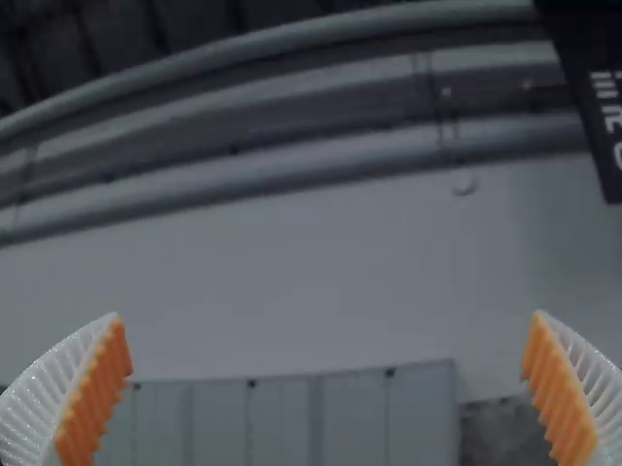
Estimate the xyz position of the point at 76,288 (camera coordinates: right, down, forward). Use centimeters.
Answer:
(-123.3, 23.4, 248.2)

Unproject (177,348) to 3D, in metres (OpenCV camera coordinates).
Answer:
(-0.608, 0.455, 2.222)

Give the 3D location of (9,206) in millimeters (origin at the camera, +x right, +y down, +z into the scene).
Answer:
(-1927, -229, 2816)

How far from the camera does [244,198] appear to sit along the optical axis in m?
2.435

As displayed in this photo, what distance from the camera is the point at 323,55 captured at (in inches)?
95.13

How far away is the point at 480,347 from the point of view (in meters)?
1.914

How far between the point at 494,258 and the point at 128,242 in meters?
1.700

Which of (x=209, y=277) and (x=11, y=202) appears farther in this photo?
(x=11, y=202)

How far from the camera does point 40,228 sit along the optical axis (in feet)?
8.759

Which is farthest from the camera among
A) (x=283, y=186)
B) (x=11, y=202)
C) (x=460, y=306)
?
(x=11, y=202)

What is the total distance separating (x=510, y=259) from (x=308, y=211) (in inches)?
34.89

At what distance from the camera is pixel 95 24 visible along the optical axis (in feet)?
8.728

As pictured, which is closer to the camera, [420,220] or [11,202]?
[420,220]

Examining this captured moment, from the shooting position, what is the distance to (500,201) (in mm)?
2106

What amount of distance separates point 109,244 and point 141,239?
203mm

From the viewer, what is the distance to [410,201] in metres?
2.218

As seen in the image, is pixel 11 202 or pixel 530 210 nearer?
pixel 530 210

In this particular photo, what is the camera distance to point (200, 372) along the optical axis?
2152mm

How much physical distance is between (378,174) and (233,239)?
2.282 feet

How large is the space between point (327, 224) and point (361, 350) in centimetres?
56.4

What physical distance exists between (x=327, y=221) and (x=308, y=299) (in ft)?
1.130

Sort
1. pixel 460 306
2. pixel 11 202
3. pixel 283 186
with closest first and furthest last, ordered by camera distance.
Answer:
1. pixel 460 306
2. pixel 283 186
3. pixel 11 202

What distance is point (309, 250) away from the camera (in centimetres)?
225.9
